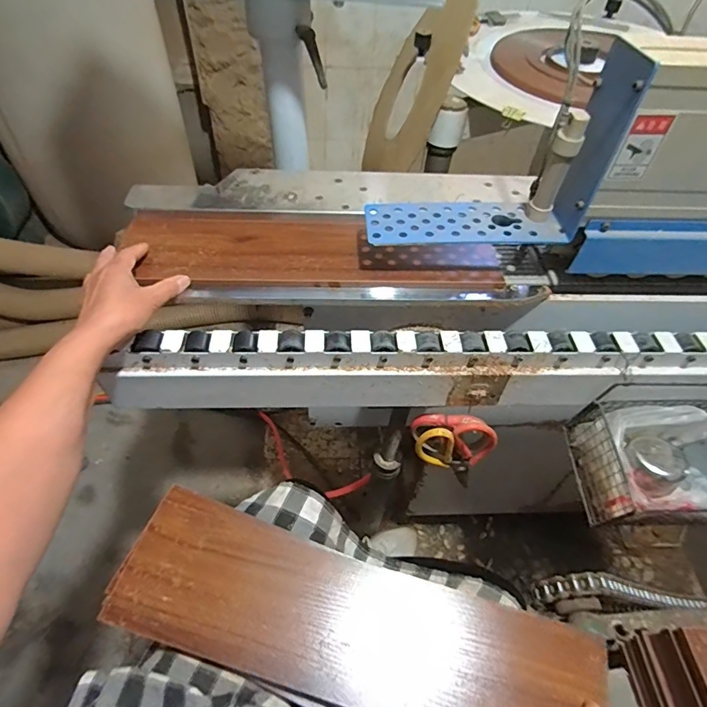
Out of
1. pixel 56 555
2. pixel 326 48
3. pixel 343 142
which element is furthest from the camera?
pixel 343 142

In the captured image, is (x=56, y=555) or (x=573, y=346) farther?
(x=56, y=555)

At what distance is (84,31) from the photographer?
1.30m

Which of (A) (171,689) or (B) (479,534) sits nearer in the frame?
(A) (171,689)

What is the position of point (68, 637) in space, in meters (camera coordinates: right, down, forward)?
(-0.680, 0.677, 1.058)

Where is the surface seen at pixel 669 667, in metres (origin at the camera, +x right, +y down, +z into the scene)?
(0.312, 0.310, 0.438)

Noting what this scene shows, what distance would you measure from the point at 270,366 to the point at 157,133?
1613 millimetres

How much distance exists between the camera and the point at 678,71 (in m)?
0.38

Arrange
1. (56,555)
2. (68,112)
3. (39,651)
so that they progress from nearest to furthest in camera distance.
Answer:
(39,651) < (56,555) < (68,112)

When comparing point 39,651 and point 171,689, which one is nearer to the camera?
point 171,689

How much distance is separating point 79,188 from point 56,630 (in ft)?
4.87

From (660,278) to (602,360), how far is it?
153 mm

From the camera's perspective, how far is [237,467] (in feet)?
4.64

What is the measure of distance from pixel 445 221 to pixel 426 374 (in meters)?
0.18

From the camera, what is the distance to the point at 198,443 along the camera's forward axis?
1445 millimetres

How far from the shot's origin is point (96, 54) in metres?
1.35

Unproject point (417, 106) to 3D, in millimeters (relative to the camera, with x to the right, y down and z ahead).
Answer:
(147, -565, 1014)

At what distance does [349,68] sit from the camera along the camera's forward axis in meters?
1.96

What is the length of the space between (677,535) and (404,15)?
6.829 ft

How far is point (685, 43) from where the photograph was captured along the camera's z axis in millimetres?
407

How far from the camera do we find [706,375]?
20.50 inches

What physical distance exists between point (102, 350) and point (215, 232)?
0.22 m

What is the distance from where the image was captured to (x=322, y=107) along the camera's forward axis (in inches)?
81.53
